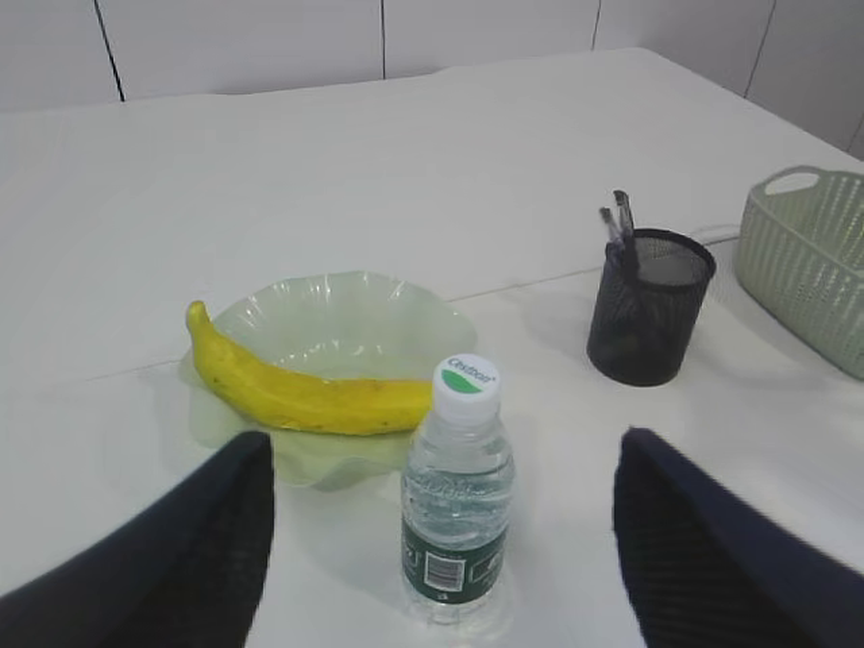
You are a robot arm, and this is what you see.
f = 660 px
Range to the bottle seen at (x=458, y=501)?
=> 12.9 in
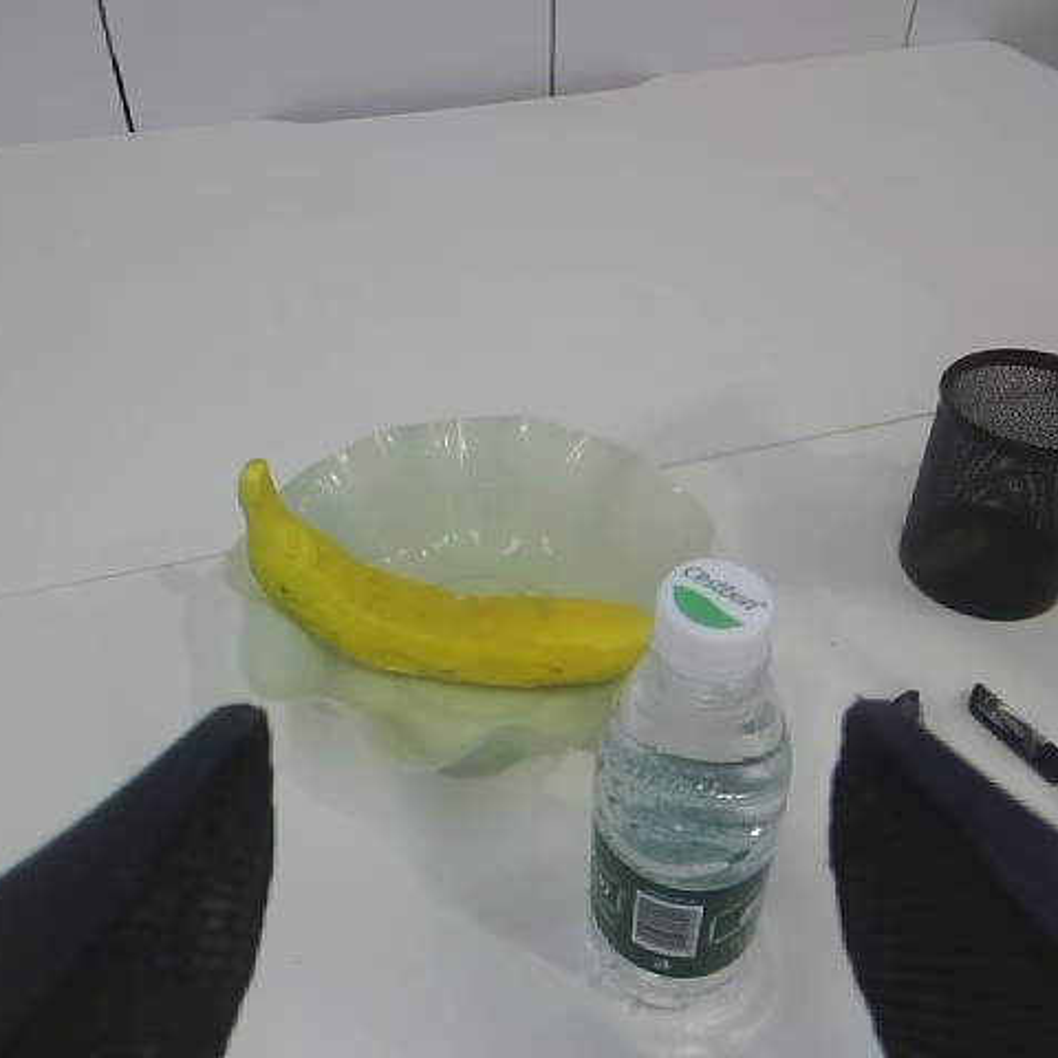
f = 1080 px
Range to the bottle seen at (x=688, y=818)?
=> 12.5 in
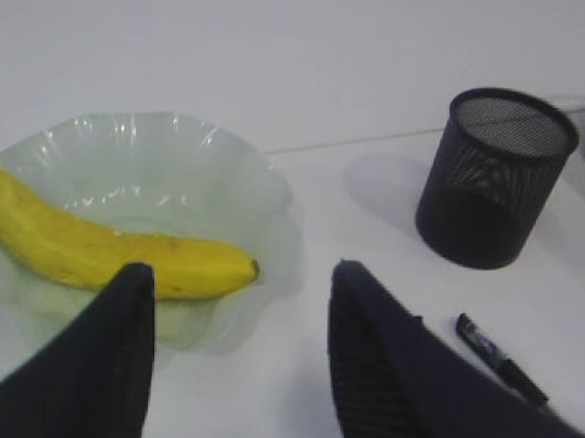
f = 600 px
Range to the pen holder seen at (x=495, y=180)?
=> 15.6 in
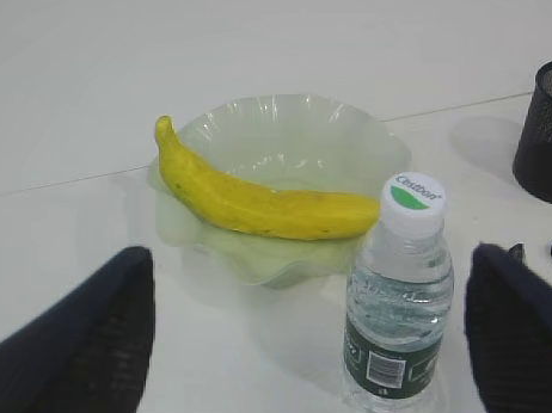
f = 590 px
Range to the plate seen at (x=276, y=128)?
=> 22.0 in
